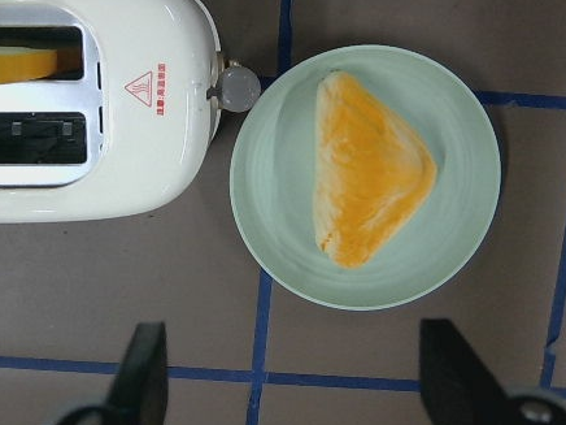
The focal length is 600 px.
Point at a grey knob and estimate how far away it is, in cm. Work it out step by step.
Location: (240, 85)
Edges: (224, 109), (250, 69)
Apparent size = √((250 − 224)² + (109 − 69)²) = 48 px
Physical size ≈ 2.5 cm
Depth = focal length × physical size / apparent size = 600 × 2.5 / 48 = 31.2 cm
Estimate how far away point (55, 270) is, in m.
0.467
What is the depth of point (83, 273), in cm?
46.8
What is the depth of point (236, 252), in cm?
46.8
